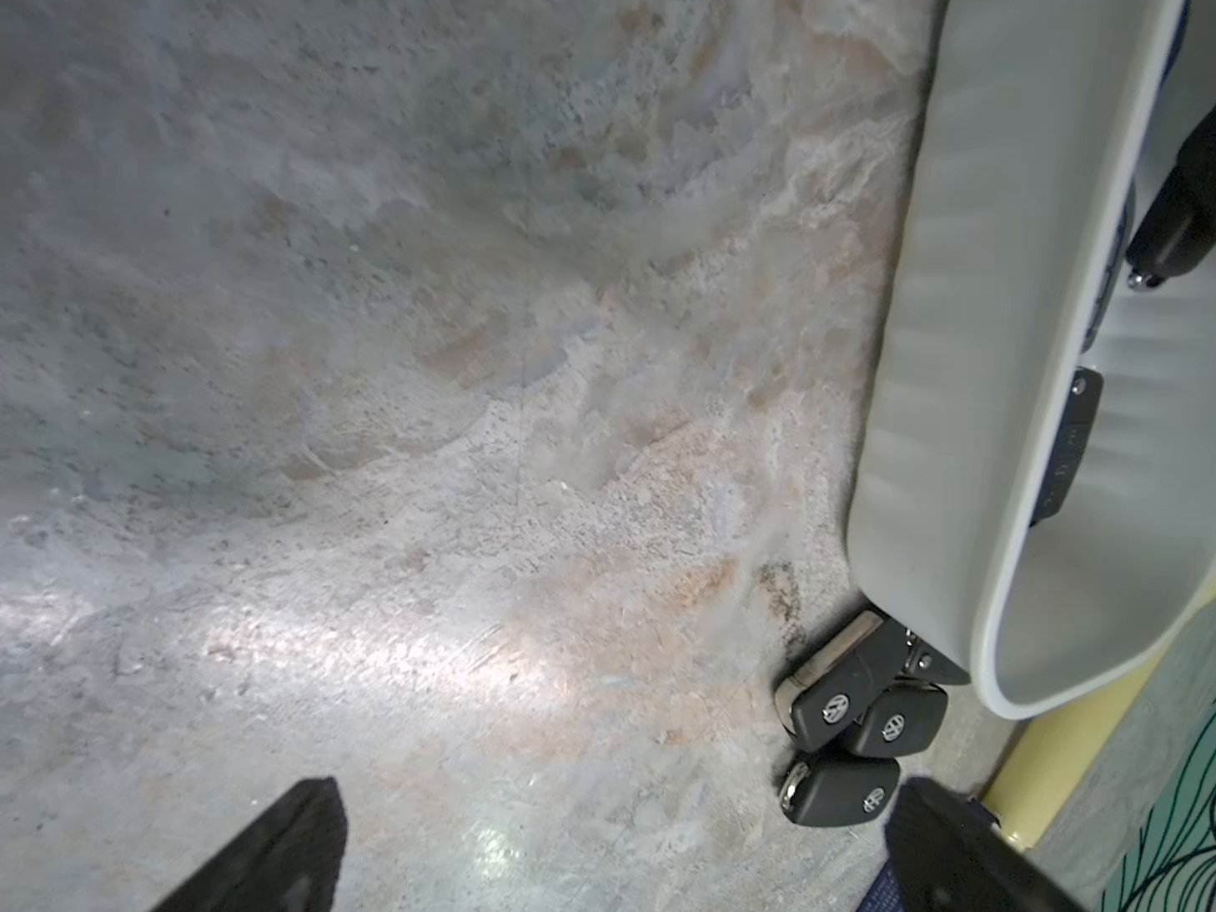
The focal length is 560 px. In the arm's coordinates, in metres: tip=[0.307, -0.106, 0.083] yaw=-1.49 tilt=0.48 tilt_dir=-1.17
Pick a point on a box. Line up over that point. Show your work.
Box: pixel (972, 324)
Spot straight below the gripper: (493, 595)
Error right in the picture ≈ 0.133 m
Error up in the picture ≈ 0.066 m
Picture right, in the arm's axes = (cos(yaw), sin(yaw)) = (cos(-1.49), sin(-1.49)) = (0.081, -0.997)
Picture up, in the arm's axes = (-sin(yaw), cos(yaw)) = (0.997, 0.081)
Move = error right · picture right + error up · picture up = 0.133 · (0.081, -0.997) + 0.066 · (0.997, 0.081) = (0.077, -0.127) m
New position = tip + move = (0.307, -0.106) + (0.077, -0.127) = (0.384, -0.233) m
Length of the move = √(0.077² + (-0.127)²) = 0.149 m
Lined up already (within 0.02 m)? 0.149 ≥ 0.02, so no
